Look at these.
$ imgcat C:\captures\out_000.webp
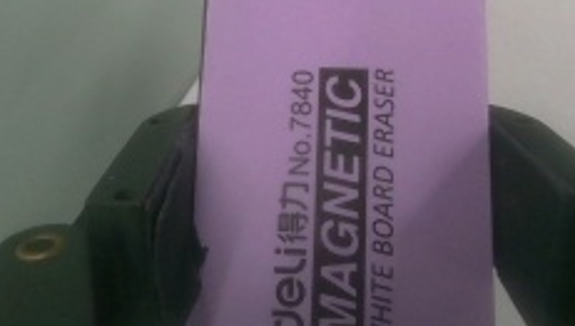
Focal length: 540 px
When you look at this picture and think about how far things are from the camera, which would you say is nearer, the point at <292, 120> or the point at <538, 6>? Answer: point at <292, 120>
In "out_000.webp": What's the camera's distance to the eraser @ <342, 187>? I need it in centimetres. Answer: 8.0
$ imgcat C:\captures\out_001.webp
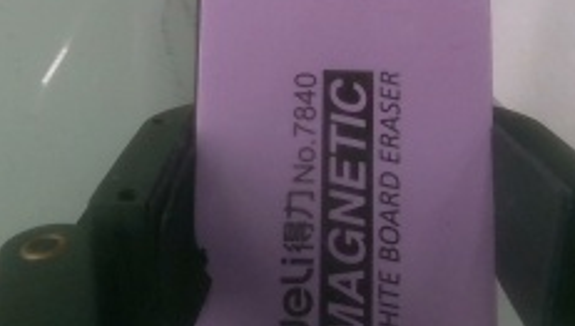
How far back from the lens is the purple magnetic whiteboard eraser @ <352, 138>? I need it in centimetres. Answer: 8.1
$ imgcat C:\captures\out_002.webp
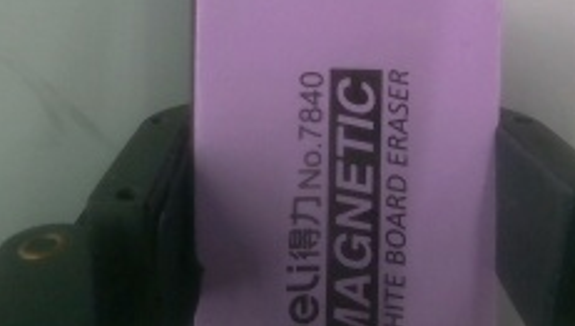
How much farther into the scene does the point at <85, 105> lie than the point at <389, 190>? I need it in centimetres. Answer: 10.2
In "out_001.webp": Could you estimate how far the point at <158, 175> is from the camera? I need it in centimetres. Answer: 7.3
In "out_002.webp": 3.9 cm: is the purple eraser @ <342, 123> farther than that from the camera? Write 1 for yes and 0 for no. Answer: 1
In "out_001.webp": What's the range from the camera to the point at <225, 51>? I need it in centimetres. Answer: 8.3
